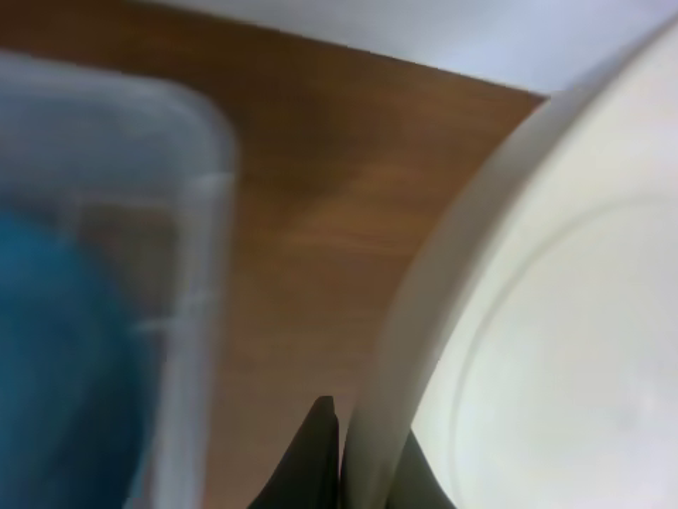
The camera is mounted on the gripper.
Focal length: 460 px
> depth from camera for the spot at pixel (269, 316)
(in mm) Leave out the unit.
297
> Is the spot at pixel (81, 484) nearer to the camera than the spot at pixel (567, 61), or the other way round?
spot at pixel (81, 484)
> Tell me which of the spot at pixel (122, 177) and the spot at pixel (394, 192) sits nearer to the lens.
spot at pixel (122, 177)
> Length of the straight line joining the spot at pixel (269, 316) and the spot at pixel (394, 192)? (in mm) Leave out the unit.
123
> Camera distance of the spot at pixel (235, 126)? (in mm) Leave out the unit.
304
